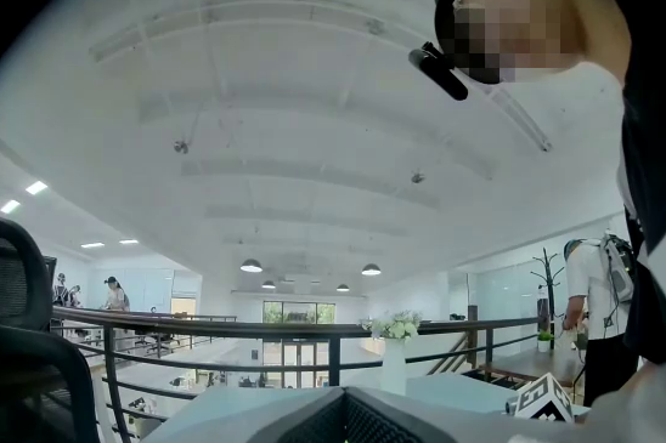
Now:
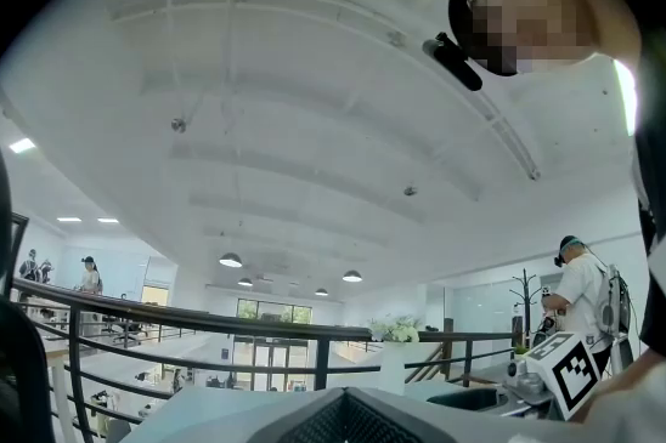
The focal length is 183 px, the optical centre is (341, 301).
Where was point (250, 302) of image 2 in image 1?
[276, 304]
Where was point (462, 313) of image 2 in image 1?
[487, 299]
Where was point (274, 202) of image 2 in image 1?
[285, 205]
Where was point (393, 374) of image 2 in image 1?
[394, 369]
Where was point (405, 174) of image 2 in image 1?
[411, 160]
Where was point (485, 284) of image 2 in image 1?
[509, 266]
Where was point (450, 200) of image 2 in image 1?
[462, 182]
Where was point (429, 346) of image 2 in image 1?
[451, 336]
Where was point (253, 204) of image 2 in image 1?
[266, 210]
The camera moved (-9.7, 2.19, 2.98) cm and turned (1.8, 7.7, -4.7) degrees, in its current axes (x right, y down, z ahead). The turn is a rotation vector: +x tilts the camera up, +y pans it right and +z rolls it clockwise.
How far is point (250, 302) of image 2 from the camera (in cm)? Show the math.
Match in image 1: (276, 304)
Lens distortion: small
With the camera's turn undone = (276, 304) rotated by (-1.8, -7.7, 4.7) degrees = (246, 303)
Disparity in x = 246 − 250 = -4 px, too small to triangulate
Depth ≈ 636.4 cm
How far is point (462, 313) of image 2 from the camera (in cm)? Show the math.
Match in image 1: (487, 299)
Lens distortion: too large to triangulate
Depth ≈ 500.2 cm
